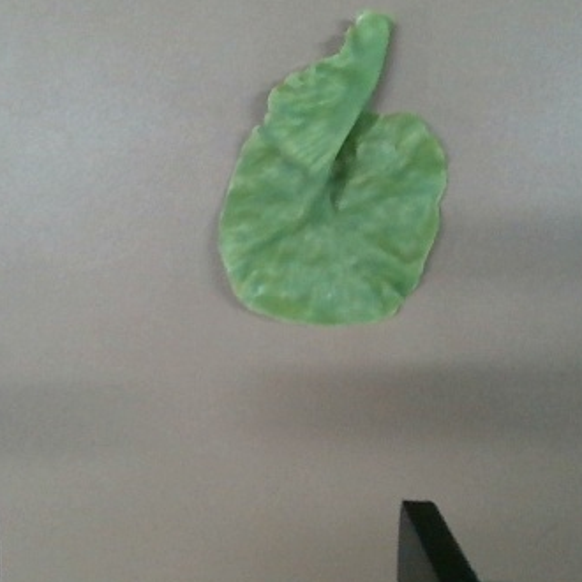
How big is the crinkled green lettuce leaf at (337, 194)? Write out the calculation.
Real size ≈ 14.1 cm
Edge pixels: (295, 321), (391, 35)
Size in pixels = √((391 - 295)² + (321 - 35)²) = 302 px
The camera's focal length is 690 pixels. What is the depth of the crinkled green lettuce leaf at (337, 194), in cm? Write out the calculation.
Depth = focal length × real size / size in pixels = 690 × 14.1 / 302 = 32.2 cm
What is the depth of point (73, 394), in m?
0.354
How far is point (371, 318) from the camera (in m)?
0.331
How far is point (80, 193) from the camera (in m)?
0.341
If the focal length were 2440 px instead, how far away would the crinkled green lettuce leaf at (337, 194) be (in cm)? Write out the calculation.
Depth = focal length × real size / size in pixels = 2440 × 14.1 / 302 = 113.9 cm
